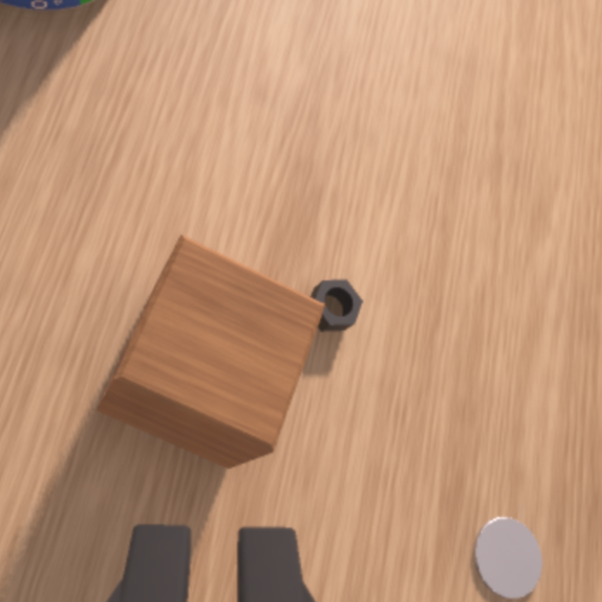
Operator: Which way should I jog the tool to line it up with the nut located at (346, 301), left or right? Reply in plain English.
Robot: Compared with the jaws, the nut located at (346, 301) is off to the right.
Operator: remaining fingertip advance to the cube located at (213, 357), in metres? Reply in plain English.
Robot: The approach-axis offset between the TCP and the cube located at (213, 357) is 0.070 metres.
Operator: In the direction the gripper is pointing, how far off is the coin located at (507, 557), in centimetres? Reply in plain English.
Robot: The coin located at (507, 557) lies ahead of the gripper tips, along the gripper axis, by 9.7 centimetres.
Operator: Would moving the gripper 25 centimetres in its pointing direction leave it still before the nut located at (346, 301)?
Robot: No
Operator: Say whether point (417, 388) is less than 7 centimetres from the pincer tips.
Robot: No
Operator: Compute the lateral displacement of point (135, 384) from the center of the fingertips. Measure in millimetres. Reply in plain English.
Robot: In the left-right direction, point (135, 384) is displaced from the claw by 20 millimetres left.
